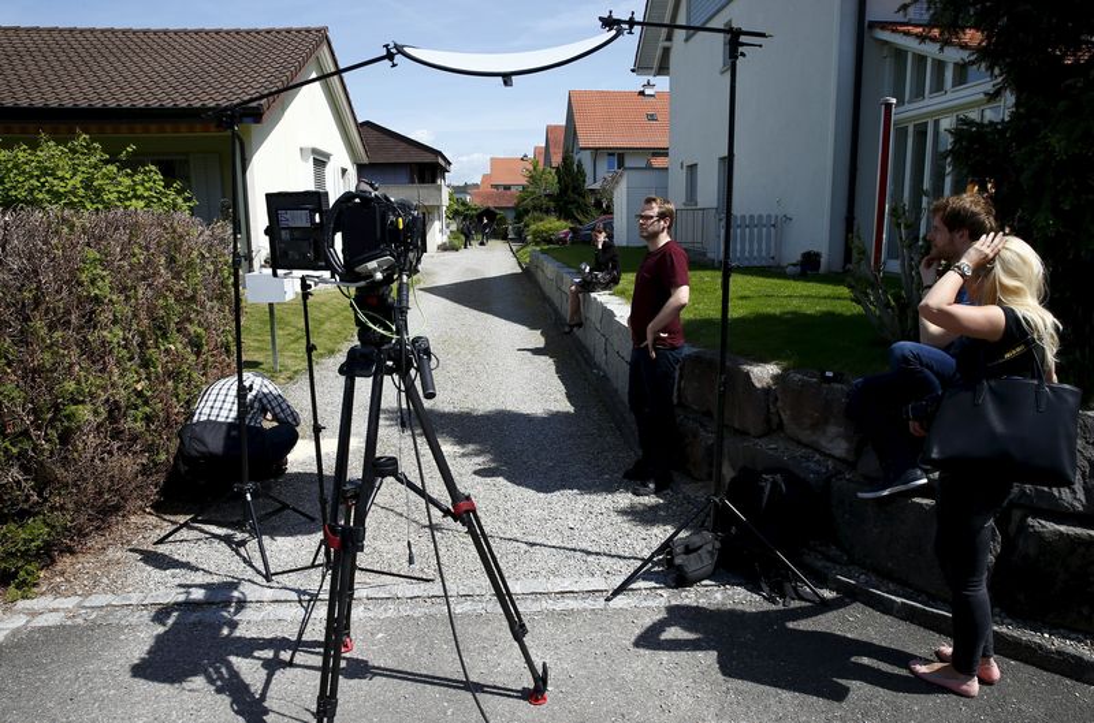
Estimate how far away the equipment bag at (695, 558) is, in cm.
456.2
